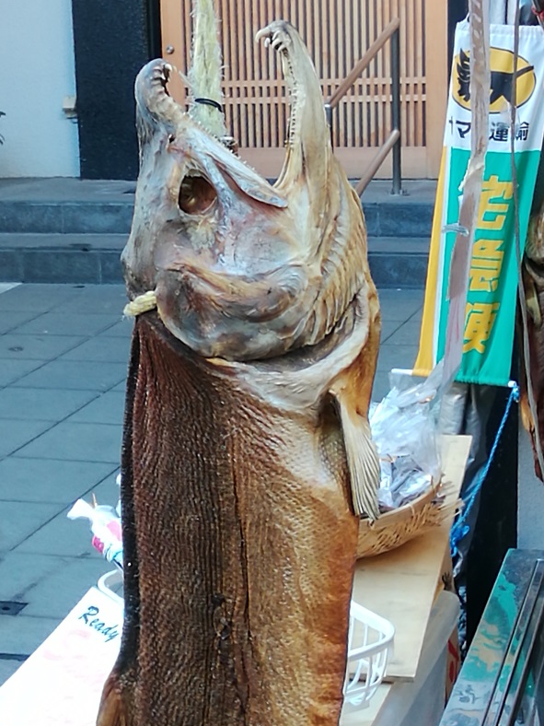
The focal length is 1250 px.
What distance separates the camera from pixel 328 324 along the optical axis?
151cm

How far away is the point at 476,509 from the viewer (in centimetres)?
342

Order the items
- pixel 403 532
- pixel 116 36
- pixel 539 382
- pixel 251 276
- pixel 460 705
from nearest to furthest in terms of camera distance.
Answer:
pixel 251 276 → pixel 460 705 → pixel 403 532 → pixel 539 382 → pixel 116 36

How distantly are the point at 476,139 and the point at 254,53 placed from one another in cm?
808

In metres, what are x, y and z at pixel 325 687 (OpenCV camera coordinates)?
(0.07, 0.42, 1.62)

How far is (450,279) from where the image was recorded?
2.22 metres

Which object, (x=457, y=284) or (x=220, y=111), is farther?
(x=457, y=284)

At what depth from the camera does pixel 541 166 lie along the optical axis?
322 centimetres

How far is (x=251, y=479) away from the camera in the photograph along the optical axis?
1514 millimetres

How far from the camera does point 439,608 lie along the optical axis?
2655 mm

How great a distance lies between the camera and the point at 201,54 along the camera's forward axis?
4.78 feet

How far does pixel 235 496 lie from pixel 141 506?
14 cm

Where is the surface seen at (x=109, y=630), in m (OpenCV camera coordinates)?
(-0.33, 0.53, 2.48)

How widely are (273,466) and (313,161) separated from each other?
1.21ft

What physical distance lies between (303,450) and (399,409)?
4.61 feet

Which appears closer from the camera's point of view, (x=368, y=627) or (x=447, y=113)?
(x=368, y=627)

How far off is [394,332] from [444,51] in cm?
316

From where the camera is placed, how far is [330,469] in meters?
1.52

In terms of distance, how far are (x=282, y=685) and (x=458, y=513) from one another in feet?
5.43

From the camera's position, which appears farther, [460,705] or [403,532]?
[403,532]

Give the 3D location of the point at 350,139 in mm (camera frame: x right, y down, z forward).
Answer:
(624, -1781, 9960)

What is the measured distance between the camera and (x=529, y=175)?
3123mm

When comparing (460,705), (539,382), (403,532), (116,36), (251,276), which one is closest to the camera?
(251,276)
